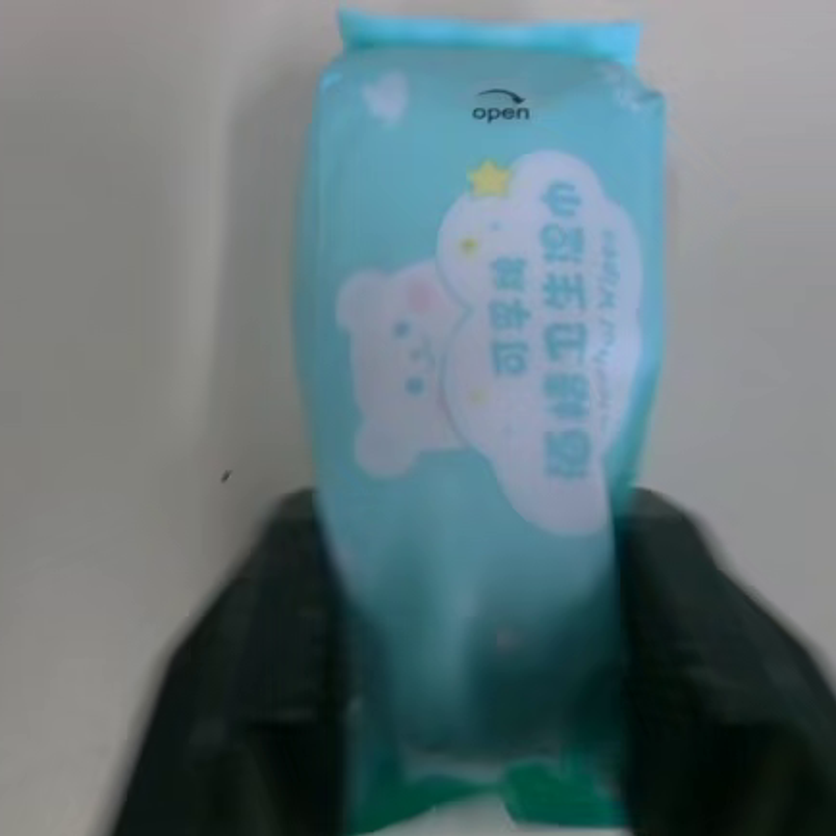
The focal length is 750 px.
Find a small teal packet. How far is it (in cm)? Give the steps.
Position in the image: (478, 326)
Opposite edges: (308, 421), (646, 426)
Apparent size = √((646 − 308)² + (426 − 421)²) = 338 px
True size ≈ 3.6 cm
Depth = focal length × true size / apparent size = 750 × 3.6 / 338 = 8.0 cm
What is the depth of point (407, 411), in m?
0.075
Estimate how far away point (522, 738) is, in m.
0.075
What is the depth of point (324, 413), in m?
0.078
